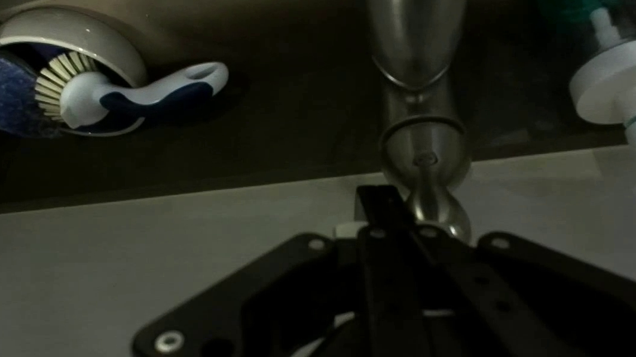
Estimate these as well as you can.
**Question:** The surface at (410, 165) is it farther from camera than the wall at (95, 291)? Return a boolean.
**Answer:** false

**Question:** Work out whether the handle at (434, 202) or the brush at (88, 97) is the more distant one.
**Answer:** the brush

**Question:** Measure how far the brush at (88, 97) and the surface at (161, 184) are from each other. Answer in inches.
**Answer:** 4.0 inches

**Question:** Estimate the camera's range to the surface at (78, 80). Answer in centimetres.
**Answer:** 34.9 centimetres

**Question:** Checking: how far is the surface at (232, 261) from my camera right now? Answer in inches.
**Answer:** 14.4 inches

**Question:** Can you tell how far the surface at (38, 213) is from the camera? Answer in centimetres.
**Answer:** 44.3 centimetres

